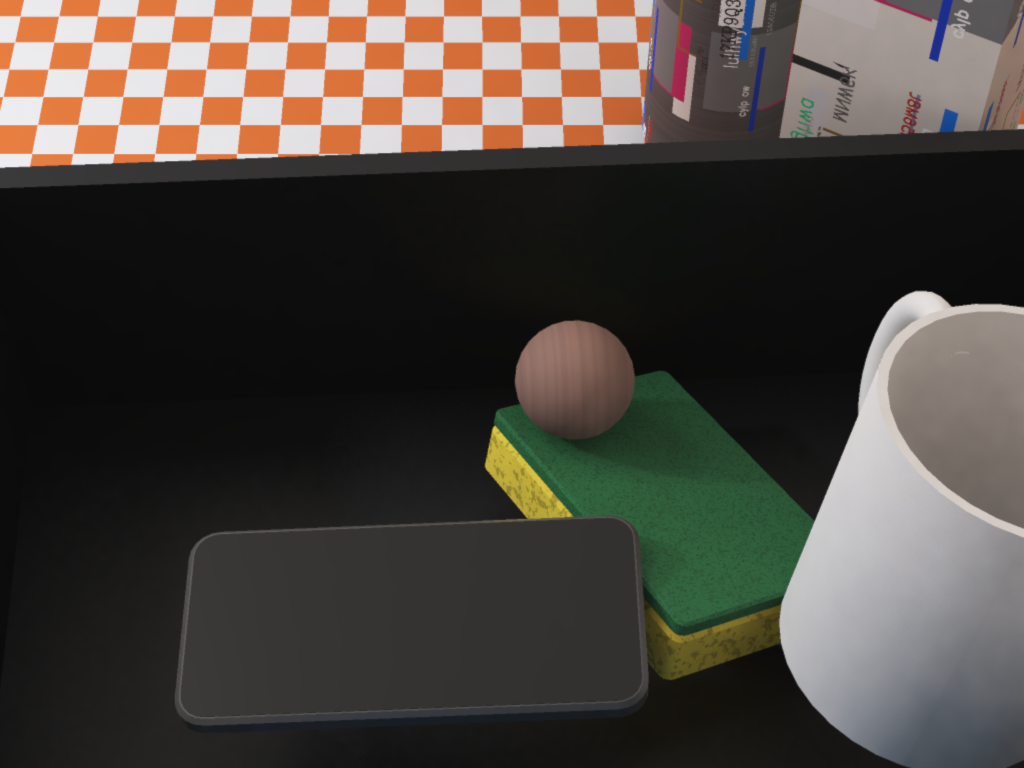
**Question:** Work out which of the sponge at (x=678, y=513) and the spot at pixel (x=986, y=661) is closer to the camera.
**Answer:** The spot at pixel (x=986, y=661) is the nearer one.

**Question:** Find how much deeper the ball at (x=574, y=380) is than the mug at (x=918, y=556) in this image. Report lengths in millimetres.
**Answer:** Roughly 108 mm farther from the camera.

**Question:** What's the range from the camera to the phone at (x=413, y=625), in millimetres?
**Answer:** Roughly 598 mm.

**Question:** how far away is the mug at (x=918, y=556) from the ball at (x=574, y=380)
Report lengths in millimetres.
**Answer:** My estimate is 148 mm.

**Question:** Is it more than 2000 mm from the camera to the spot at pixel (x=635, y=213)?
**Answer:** no

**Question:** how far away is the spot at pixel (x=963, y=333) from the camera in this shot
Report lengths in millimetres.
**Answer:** That's 569 mm.

